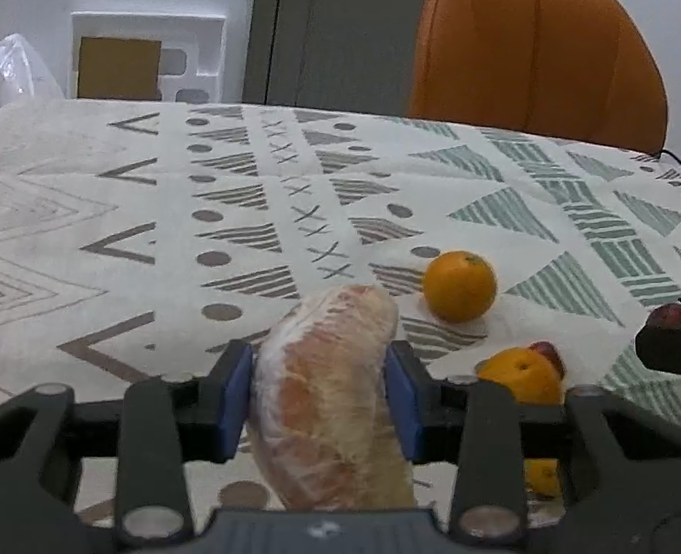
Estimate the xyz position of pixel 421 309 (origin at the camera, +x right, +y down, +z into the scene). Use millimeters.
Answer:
(42, 17, 298)

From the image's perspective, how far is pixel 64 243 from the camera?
290 millimetres

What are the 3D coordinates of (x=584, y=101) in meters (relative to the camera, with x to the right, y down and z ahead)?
(0.388, -0.267, 0.816)

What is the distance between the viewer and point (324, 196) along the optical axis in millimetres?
375

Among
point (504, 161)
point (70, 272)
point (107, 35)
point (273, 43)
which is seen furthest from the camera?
point (273, 43)

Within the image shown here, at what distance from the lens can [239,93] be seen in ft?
5.361

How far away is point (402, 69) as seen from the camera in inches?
66.67

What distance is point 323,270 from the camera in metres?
0.306

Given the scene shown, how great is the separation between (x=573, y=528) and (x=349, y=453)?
73mm

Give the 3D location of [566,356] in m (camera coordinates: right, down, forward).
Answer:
(0.118, 0.044, 0.284)

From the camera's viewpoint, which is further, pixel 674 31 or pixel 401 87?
pixel 401 87

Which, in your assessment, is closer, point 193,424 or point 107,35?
point 193,424

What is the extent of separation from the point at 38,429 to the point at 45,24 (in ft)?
5.633

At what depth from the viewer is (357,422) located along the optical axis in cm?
13.2

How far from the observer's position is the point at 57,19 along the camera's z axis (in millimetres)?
1393

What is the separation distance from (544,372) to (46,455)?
20.3 cm

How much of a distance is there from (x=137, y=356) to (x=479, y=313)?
170mm

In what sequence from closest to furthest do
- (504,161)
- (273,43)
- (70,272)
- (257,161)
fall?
1. (70,272)
2. (257,161)
3. (504,161)
4. (273,43)

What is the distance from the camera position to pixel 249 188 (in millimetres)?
370

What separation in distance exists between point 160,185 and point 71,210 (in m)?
0.063

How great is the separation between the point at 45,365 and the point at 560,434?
206 millimetres

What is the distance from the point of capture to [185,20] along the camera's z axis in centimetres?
146.3

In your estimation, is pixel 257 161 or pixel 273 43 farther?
pixel 273 43
